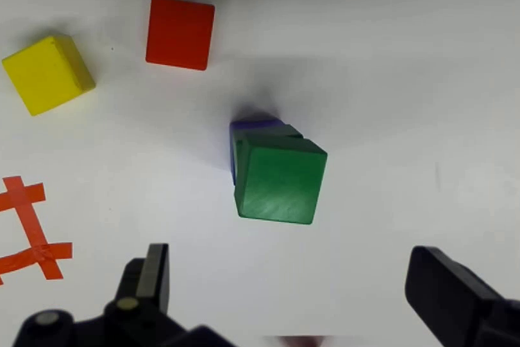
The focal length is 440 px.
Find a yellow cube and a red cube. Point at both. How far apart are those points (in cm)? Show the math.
Yellow cube: pixel (45, 69), depth ≈ 35.6 cm
Red cube: pixel (179, 33), depth ≈ 34.8 cm
Difference across the image ≈ 11.2 cm
Depth difference = 35.6 - 34.8 = 0.8 cm
Distance = sqrt(difference across the image^2 + depth difference^2) = sqrt(11.2^2 + 0.8^2) = 11.2 cm
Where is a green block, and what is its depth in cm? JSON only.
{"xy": [282, 162], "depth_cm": 27.7}
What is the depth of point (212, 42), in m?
0.396
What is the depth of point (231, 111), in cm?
41.5
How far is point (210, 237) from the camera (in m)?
0.456
